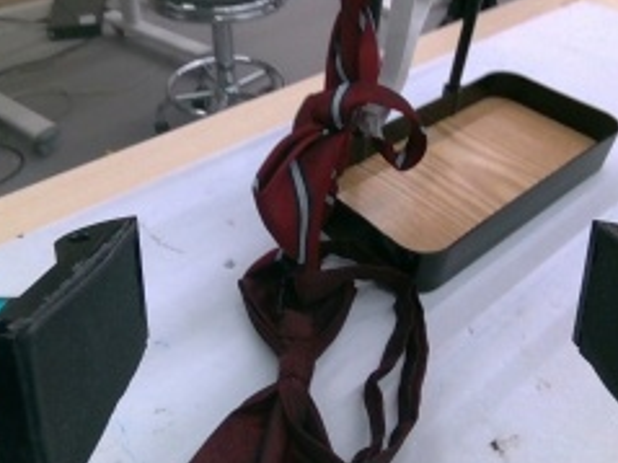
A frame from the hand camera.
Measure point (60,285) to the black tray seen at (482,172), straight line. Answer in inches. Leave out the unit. 12.4
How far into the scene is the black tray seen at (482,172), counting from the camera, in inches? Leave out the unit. 13.8
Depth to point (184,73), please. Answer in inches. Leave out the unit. 64.6
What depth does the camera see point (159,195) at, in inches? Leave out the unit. 13.6
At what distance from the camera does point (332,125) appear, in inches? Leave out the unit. 9.1
